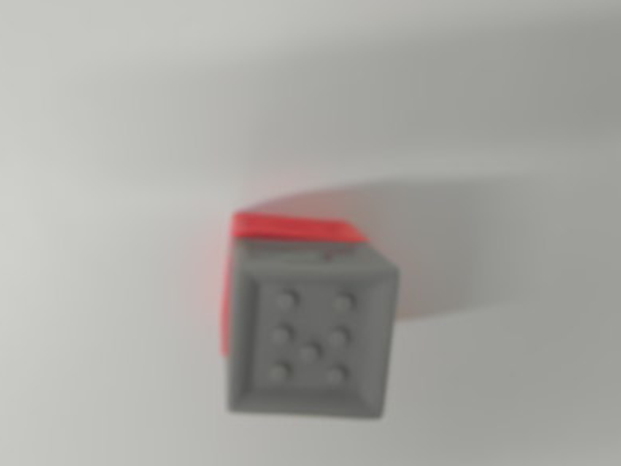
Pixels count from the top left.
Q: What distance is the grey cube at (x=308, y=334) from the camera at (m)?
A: 0.277 metres from the camera.
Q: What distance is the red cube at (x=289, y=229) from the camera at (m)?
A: 0.340 metres from the camera.
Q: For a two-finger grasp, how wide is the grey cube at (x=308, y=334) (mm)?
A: Around 56 millimetres, I'd say.
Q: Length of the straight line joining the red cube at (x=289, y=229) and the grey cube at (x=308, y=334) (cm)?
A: I'd say 7.7 centimetres.
